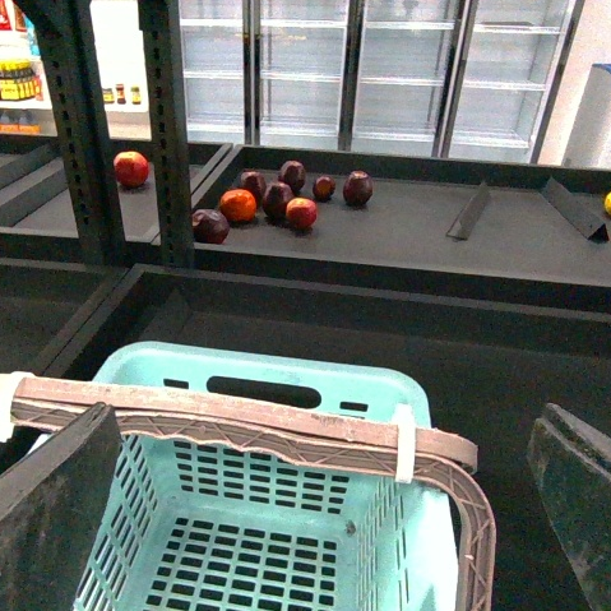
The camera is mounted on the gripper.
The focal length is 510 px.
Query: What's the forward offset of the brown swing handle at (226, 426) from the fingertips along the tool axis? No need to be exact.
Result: 11 centimeters more.
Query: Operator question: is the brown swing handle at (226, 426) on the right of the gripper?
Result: No
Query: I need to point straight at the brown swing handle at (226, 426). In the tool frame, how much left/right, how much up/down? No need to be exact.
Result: Move 3 centimeters left and 11 centimeters down.
